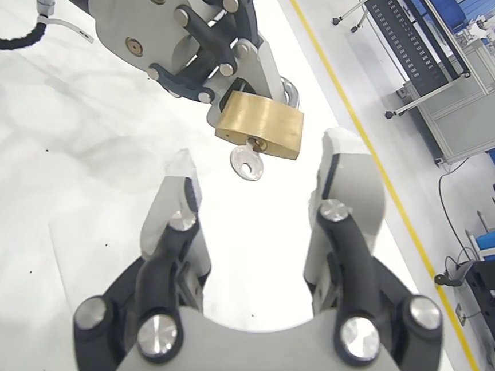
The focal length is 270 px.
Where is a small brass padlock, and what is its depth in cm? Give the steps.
Pixel: (271, 125)
Edges: (222, 111), (301, 138)
Size in pixels = sqrt((301 - 222)^2 + (138 - 111)^2) = 83 px
Real size ≈ 4.7 cm
Distance = focal length * real size / size in pixels = 270 * 4.7 / 83 = 15.3 cm
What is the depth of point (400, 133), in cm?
249.7
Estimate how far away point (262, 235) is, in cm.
30.9
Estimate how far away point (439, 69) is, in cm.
220.1
